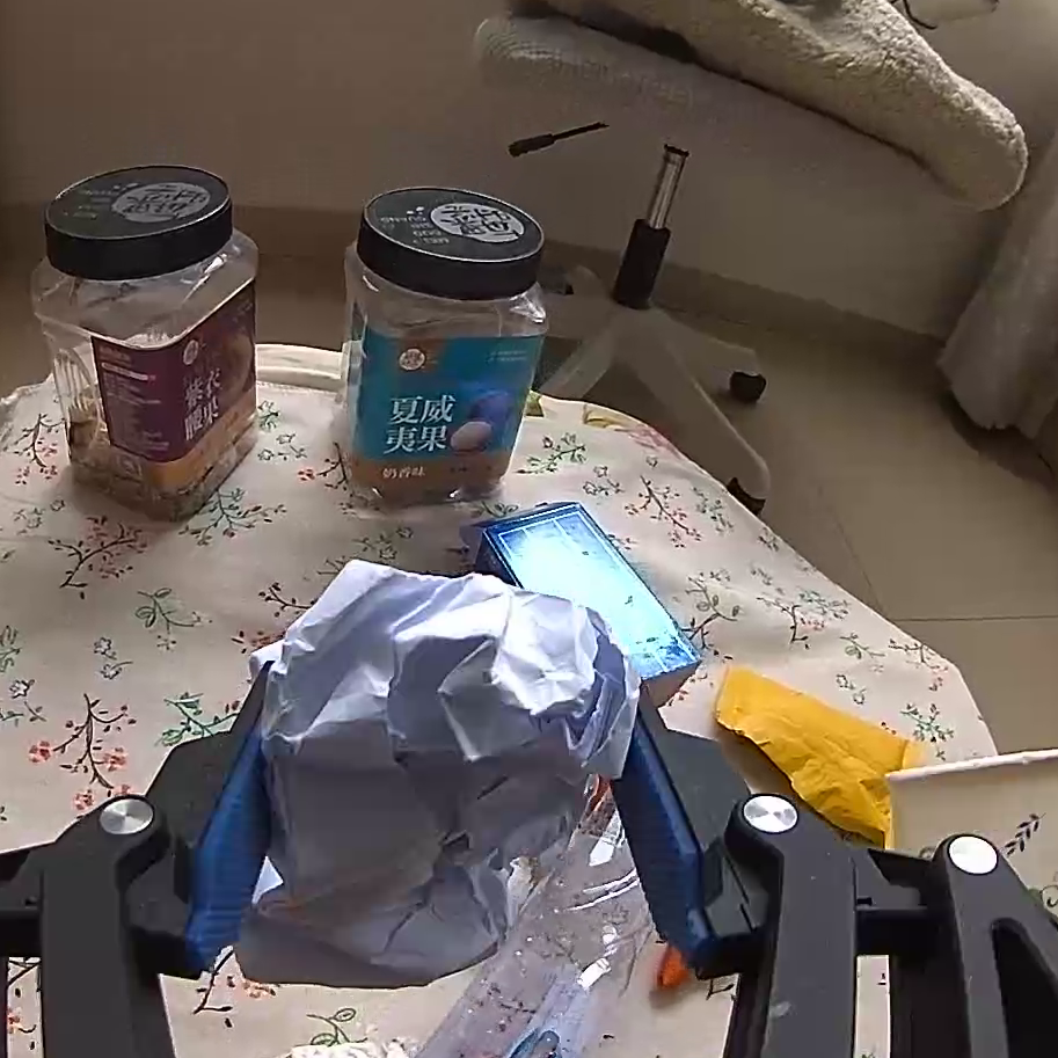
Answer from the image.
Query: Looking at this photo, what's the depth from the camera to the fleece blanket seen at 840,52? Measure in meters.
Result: Its depth is about 0.454 meters.
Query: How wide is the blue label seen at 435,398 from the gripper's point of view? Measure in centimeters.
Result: Around 8.8 centimeters across.
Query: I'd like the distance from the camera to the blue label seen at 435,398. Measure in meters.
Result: The depth is 0.356 meters.
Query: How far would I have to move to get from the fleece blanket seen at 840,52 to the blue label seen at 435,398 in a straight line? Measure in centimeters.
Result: About 48.8 centimeters apart.
